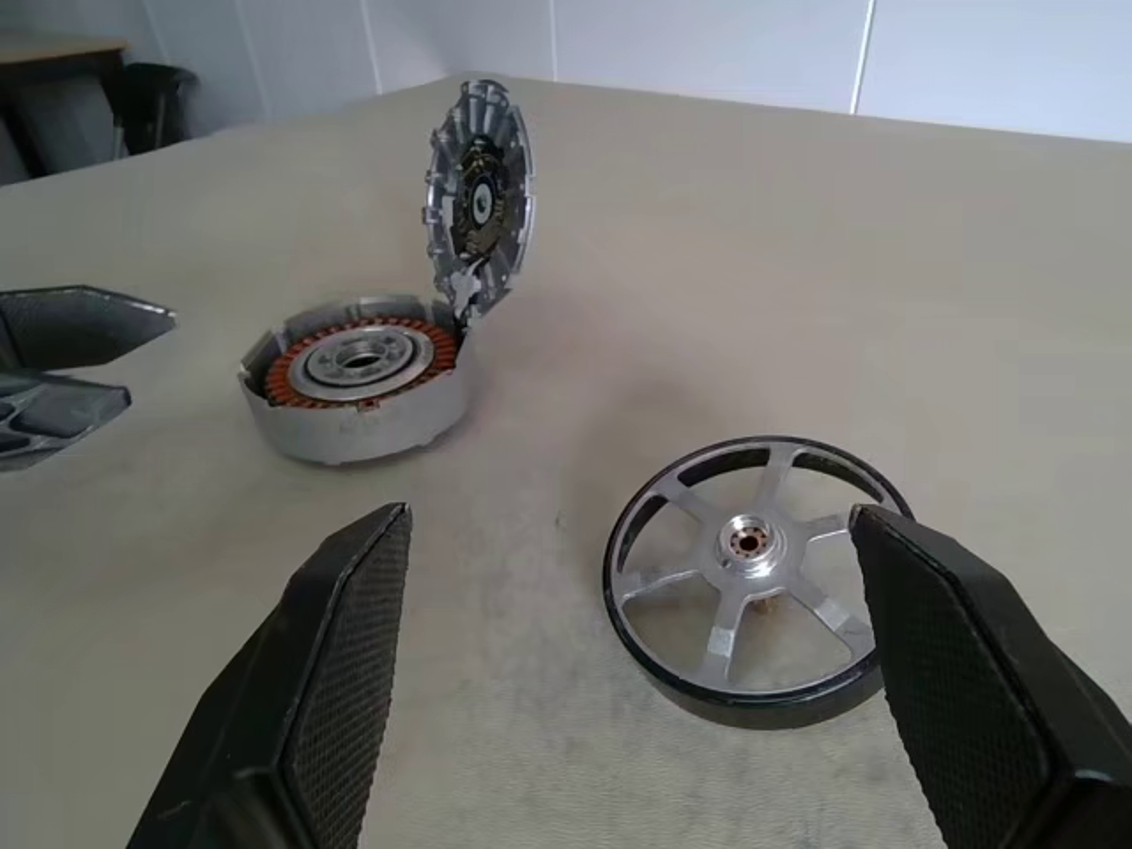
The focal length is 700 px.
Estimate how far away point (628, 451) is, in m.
0.26
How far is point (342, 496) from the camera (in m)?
0.24
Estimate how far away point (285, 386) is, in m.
0.26
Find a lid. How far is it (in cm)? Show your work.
Pixel: (481, 172)
Endpoints: (478, 80), (478, 317)
Span in pixels = 317 - 80 = 237 px
Physical span ≈ 8.8 cm
Distance = focal length · physical span / span in pixels = 700 · 8.8 / 237 = 26.0 cm
